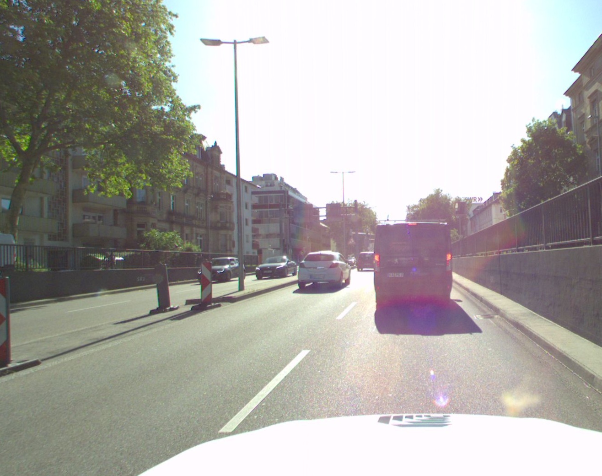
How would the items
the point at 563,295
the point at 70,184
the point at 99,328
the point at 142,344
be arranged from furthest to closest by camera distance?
the point at 70,184, the point at 99,328, the point at 142,344, the point at 563,295

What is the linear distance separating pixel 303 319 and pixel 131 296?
41.2 ft

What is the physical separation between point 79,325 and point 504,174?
3602 centimetres

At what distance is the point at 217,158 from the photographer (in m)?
69.0

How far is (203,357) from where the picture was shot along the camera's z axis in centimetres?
682

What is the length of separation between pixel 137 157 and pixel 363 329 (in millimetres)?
24381

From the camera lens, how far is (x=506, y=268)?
10584mm

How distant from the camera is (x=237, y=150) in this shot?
641 inches

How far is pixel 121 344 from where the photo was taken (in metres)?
8.01

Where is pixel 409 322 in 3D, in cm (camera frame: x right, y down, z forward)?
(225, 171, 876)

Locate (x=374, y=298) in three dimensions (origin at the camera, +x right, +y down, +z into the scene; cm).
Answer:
(233, 182, 1339)

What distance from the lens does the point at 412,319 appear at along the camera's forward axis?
9.05 m

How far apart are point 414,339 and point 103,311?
10269 mm

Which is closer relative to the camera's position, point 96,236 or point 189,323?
point 189,323

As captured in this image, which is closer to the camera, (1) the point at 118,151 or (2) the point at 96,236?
(1) the point at 118,151

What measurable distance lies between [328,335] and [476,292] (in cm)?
647

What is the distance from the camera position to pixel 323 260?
56.0ft

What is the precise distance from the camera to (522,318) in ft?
25.0

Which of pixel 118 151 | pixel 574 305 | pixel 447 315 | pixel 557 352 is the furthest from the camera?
pixel 118 151

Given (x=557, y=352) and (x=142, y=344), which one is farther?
(x=142, y=344)

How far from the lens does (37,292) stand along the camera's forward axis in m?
19.7

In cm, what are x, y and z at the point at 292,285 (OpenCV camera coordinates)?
(-18, 199, 1922)

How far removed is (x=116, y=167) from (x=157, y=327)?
26567 millimetres
